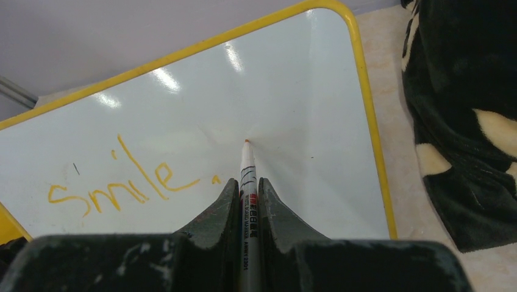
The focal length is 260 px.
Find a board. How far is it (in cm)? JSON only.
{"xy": [121, 156], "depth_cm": 21.9}
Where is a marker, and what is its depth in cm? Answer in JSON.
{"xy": [250, 232], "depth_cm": 9.6}
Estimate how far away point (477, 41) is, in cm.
25.3
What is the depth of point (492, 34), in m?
0.24
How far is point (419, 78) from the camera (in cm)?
34.7
